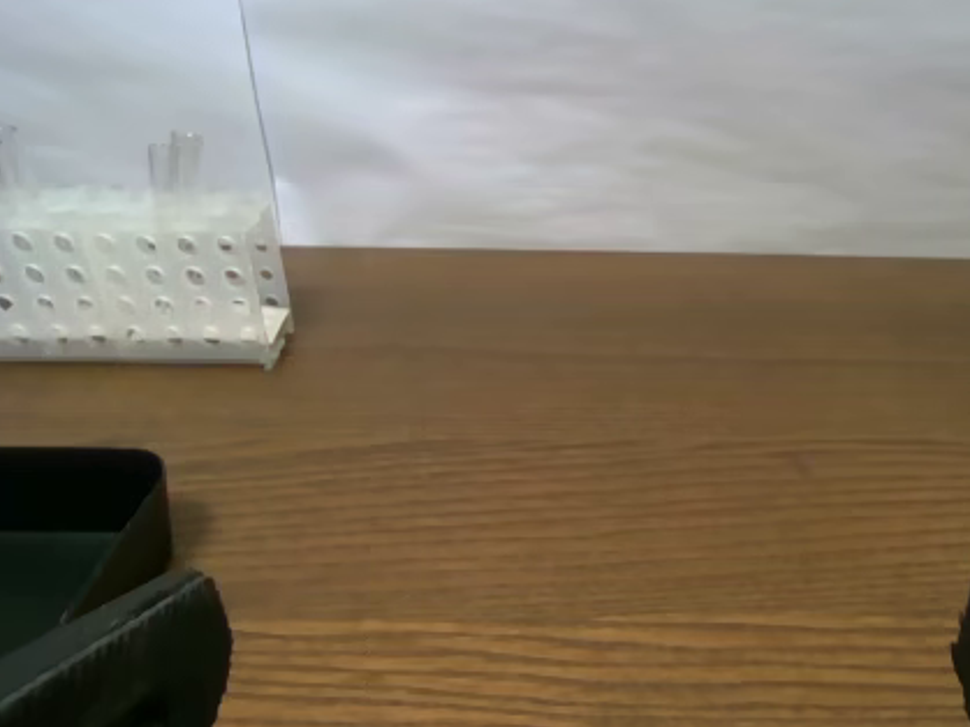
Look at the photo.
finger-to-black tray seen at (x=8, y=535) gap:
0.347m
